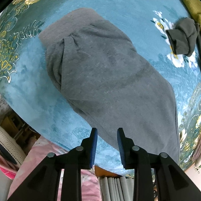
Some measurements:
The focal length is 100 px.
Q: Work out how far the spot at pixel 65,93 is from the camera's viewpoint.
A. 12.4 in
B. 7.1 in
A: B
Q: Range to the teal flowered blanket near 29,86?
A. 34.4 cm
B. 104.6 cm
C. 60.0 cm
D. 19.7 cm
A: D
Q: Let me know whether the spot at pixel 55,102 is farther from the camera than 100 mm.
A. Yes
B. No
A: A
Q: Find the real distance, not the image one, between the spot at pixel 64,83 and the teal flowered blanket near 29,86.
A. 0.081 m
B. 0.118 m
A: B
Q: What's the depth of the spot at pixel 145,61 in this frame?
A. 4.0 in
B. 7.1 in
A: B
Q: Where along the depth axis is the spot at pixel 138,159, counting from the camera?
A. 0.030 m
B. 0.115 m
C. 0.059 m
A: C
